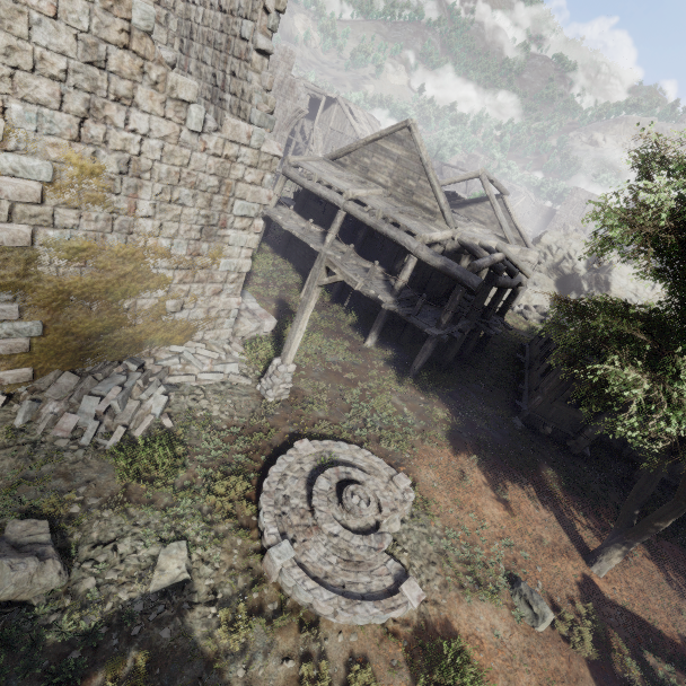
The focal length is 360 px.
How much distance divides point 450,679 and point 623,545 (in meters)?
5.87

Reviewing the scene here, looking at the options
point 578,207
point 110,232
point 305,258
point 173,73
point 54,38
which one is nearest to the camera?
point 54,38

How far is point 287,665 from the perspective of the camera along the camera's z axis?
232 inches

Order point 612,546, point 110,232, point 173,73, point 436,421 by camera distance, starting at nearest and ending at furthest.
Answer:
point 173,73 → point 110,232 → point 612,546 → point 436,421

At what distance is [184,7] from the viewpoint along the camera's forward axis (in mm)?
10574

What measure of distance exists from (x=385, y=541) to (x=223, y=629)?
3318 millimetres

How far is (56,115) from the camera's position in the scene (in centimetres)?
612

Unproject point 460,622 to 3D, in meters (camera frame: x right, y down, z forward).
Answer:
(2.42, 5.71, 7.39)

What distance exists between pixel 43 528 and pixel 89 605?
5.01ft

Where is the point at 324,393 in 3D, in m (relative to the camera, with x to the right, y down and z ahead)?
(-0.62, 1.70, 12.25)

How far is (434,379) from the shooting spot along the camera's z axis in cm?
1506

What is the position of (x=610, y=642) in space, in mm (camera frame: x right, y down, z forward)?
(6012, 6712, 8058)

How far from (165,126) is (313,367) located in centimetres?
820

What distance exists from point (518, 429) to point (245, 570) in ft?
38.4

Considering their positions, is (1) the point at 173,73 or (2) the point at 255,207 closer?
(1) the point at 173,73

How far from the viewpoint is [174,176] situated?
7.95 meters

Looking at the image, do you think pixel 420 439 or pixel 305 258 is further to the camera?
pixel 305 258

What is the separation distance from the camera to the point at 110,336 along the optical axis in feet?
30.1

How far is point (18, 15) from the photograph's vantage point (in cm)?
523

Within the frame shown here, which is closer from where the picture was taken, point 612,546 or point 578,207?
point 612,546

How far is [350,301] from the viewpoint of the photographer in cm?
1915

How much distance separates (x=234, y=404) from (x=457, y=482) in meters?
6.97

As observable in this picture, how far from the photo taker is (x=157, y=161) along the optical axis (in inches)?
298
